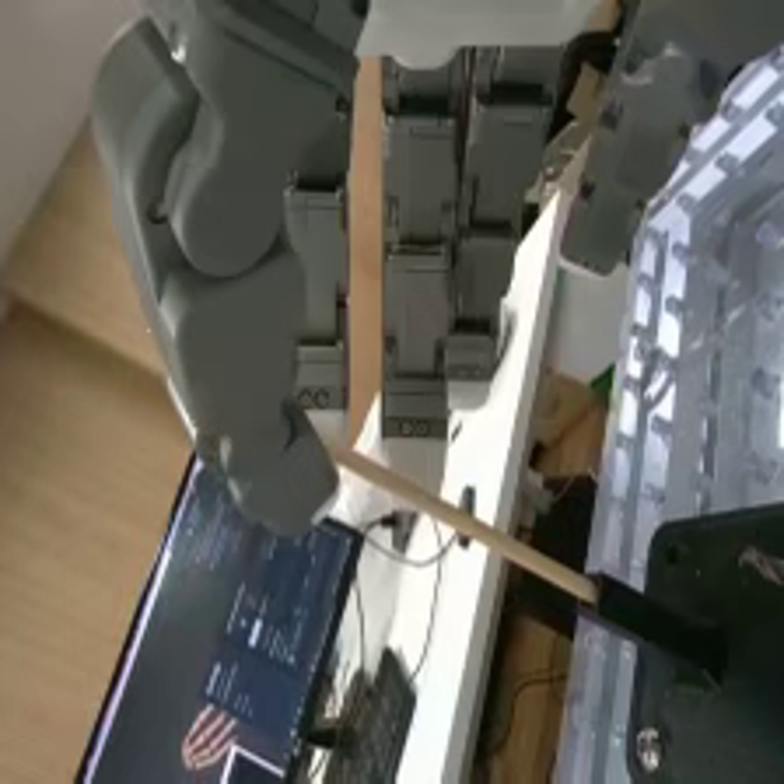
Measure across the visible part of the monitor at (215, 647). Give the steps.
Actual span ≈ 31.5 cm
Endpoints: (135, 619), (316, 684)
Apparent span = √((316 − 135)² + (684 − 619)²) = 192 px
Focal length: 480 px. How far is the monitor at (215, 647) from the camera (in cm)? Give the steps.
Distance from the camera = focal length × actual span ÷ apparent span = 480 × 31.5 ÷ 192 = 78.8 cm
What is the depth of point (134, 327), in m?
2.368
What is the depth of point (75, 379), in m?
2.408
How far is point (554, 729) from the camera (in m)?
1.524
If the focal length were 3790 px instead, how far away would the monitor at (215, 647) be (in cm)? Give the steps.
Distance from the camera = focal length × actual span ÷ apparent span = 3790 × 31.5 ÷ 192 = 621.8 cm
